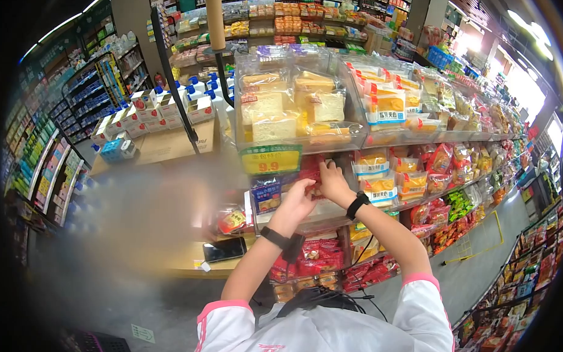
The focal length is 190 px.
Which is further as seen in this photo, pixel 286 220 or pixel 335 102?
pixel 335 102

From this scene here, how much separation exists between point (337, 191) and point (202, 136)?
0.477 meters

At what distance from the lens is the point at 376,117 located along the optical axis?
404 mm

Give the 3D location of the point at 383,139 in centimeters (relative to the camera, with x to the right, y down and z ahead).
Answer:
(26.0, -9.0, 42.4)

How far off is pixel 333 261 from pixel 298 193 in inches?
13.95

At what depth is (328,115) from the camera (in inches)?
17.72

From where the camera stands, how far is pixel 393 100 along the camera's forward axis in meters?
0.384

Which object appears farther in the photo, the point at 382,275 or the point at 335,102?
the point at 382,275

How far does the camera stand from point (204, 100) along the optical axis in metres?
0.623

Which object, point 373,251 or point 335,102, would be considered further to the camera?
point 373,251

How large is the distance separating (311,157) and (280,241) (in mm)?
270

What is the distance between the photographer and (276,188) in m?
0.524

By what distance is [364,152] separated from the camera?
0.529 m

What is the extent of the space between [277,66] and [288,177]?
0.341 m

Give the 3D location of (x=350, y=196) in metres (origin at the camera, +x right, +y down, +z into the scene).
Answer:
(0.155, 0.047, 0.405)

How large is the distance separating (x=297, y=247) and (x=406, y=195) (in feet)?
1.349

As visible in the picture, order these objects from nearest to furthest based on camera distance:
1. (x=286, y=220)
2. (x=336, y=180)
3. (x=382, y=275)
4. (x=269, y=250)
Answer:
(x=269, y=250) < (x=286, y=220) < (x=336, y=180) < (x=382, y=275)

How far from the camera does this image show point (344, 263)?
630 millimetres

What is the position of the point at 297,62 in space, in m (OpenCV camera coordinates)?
(0.047, -0.345, 0.496)

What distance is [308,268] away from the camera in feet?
1.952

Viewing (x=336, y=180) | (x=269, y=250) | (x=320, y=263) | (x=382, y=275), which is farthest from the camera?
(x=382, y=275)

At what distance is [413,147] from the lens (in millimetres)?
594

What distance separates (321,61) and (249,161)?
0.411m
